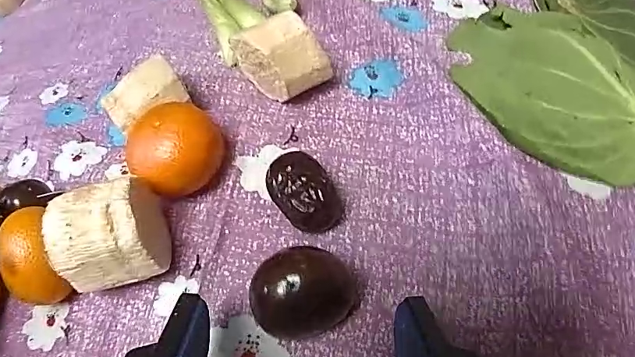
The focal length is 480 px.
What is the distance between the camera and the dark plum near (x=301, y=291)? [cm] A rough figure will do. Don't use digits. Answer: twelve centimetres
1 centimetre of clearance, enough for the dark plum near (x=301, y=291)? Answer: no
